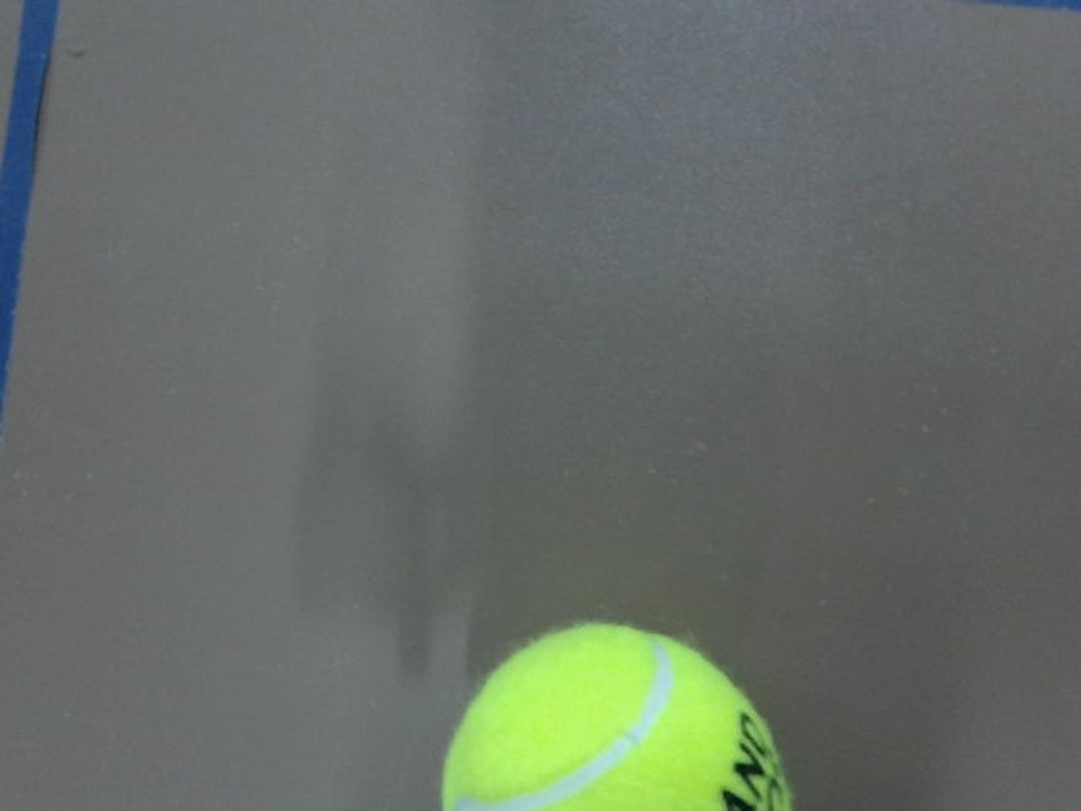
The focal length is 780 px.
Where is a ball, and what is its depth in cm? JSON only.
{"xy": [605, 717], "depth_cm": 14.7}
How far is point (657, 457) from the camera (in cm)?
19.4
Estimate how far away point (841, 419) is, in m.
0.19
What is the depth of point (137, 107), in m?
0.21
